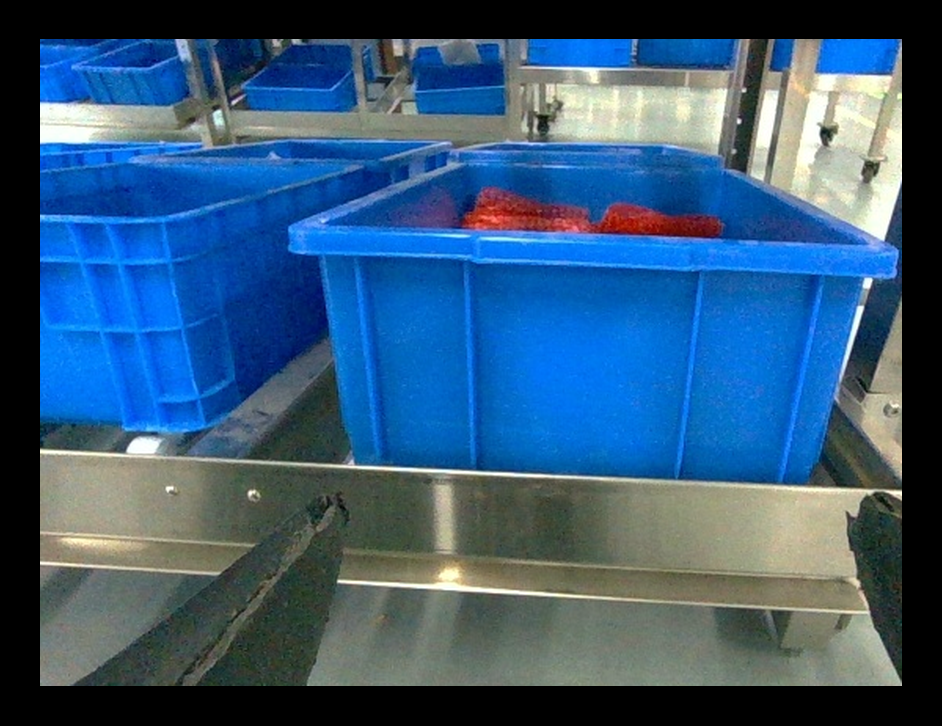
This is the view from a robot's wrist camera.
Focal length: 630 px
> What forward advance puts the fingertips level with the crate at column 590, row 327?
About 10.5 inches along the axis.
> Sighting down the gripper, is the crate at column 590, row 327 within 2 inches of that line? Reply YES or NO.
NO.
